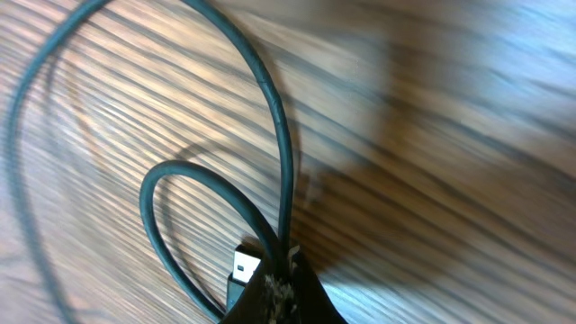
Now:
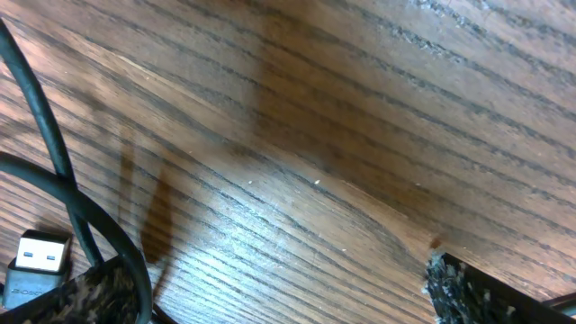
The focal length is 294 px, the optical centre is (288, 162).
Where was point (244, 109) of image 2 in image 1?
[382, 50]
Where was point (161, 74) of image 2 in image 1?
[292, 28]
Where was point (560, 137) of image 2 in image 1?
out of view
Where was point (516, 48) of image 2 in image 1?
out of view
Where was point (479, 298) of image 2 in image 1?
on the gripper
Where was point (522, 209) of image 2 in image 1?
out of view
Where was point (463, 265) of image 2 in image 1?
on the gripper
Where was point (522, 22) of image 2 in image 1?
out of view
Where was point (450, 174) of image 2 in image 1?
out of view
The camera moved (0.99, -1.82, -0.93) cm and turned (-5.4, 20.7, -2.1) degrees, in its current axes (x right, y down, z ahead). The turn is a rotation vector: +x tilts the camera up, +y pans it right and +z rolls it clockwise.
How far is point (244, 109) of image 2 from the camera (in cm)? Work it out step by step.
In image 1: (382, 50)
Lens distortion: small
With the camera's turn undone = (382, 50) rotated by (5.4, -20.7, 2.1) degrees = (279, 25)
Disparity in y = 25 − 109 = -84 px
Pixels from centre = 25 − 162 = -137 px
Depth = (focal length × move down − pixels from centre × move ahead) ÷ disparity = (294 × (-1.82) − (-137) × (-0.93)) ÷ (-84) = (-535.08 − 127.41) ÷ (-84) = -662.49 ÷ (-84) = 7.9 cm
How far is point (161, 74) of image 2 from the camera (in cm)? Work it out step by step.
In image 1: (292, 28)
Lens distortion: small
With the camera's turn undone = (292, 28) rotated by (5.4, -20.7, 2.1) degrees = (185, -19)
Disparity in y = -19 − 74 = -93 px
Pixels from centre = -19 − 162 = -181 px
Depth = (focal length × move down − pixels from centre × move ahead) ÷ disparity = (294 × (-1.82) − (-181) × (-0.93)) ÷ (-93) = (-535.08 − 168.33) ÷ (-93) = -703.41 ÷ (-93) = 7.6 cm
